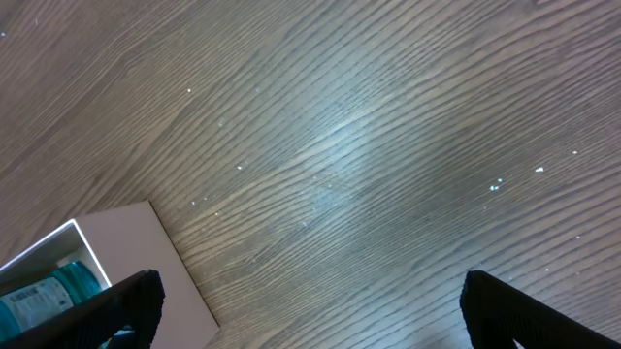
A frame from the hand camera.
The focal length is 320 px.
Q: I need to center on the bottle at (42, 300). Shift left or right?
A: left
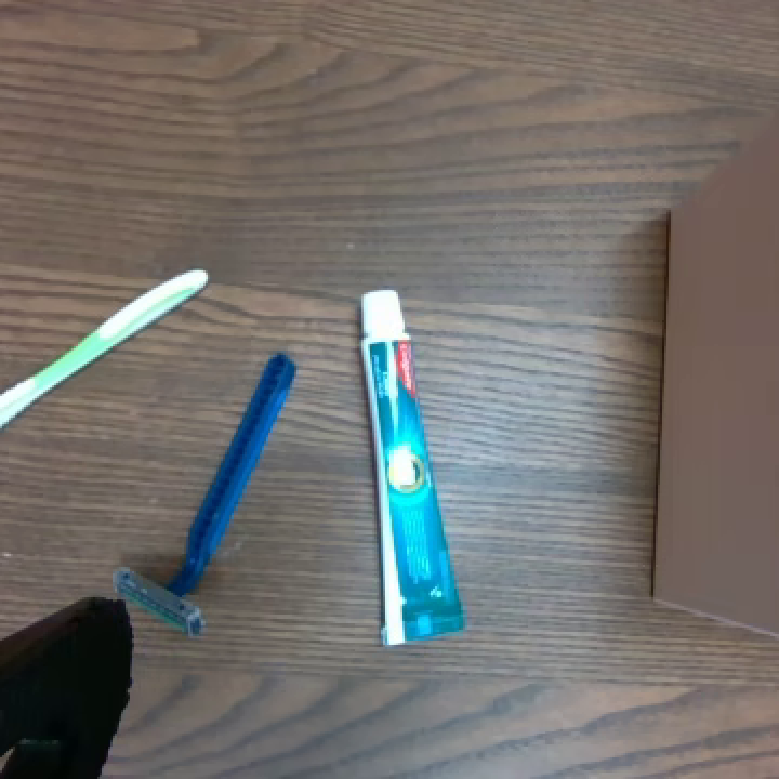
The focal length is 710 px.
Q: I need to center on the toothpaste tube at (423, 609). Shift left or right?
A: left
